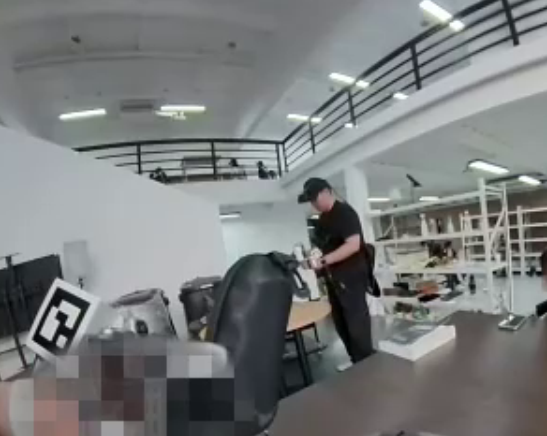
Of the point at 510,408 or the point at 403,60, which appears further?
the point at 403,60

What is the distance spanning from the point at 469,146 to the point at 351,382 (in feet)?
14.230

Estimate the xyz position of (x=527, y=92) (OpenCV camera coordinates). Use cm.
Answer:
(196.6, -126.5, 179.6)

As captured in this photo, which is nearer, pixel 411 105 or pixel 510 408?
pixel 510 408

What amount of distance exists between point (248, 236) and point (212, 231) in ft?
7.645

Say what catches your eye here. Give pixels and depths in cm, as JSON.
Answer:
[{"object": "black case", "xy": [253, 322], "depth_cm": 22.2}]

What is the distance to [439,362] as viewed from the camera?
27.57 inches

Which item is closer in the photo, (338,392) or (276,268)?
(276,268)

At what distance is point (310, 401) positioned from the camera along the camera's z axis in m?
0.696

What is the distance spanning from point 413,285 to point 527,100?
272.1cm

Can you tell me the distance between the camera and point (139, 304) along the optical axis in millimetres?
2472

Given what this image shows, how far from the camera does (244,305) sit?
0.739 feet

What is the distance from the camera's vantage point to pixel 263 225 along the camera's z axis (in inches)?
267.09

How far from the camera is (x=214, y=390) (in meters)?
0.192

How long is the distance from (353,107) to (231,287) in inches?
194.72

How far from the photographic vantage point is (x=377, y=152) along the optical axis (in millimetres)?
3638

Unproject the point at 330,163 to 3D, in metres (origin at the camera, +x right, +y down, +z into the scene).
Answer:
(0.871, -0.889, 4.674)

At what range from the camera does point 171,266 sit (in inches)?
150.75
